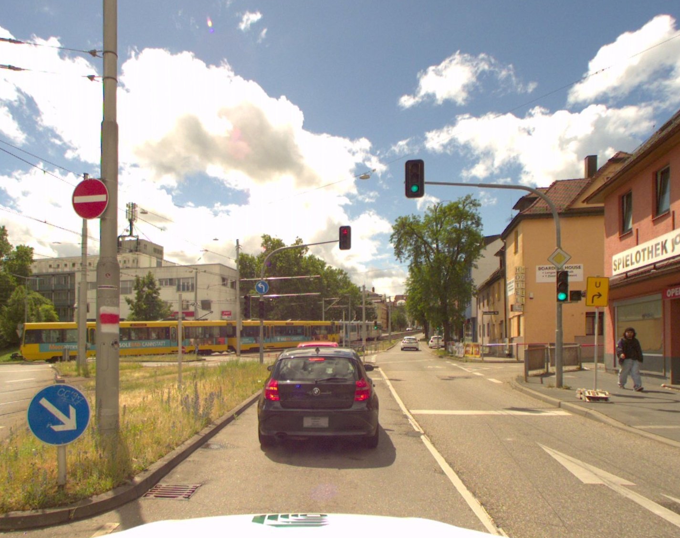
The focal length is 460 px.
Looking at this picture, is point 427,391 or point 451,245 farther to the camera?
point 451,245

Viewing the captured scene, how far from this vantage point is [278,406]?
5.99 m

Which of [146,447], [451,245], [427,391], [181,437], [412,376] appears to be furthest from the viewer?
[451,245]

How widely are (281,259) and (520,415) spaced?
67642mm

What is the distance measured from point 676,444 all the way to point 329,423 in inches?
189

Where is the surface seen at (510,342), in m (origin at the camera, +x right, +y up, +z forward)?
(11.04, -4.95, 31.89)

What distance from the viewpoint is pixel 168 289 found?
70929 mm

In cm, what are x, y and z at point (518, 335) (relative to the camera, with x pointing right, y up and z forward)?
(1103, -432, 3065)

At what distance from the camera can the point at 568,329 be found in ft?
93.8

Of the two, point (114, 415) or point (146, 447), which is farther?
point (114, 415)

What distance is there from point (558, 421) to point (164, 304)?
61412 millimetres

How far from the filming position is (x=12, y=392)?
13.3 m

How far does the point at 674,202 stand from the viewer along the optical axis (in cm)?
1394

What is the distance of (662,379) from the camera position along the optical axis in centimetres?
1388

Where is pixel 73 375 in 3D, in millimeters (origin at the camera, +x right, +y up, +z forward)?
(-11967, -4619, 18964)

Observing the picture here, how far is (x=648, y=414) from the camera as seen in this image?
8.74 metres

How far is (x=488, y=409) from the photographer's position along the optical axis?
9893 mm

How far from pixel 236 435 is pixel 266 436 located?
125 centimetres

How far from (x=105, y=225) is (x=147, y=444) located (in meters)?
3.15

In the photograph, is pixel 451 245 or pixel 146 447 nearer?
pixel 146 447

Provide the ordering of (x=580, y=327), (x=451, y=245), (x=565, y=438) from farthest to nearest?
(x=451, y=245), (x=580, y=327), (x=565, y=438)

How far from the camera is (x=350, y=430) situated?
590cm

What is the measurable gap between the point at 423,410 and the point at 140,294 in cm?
5930
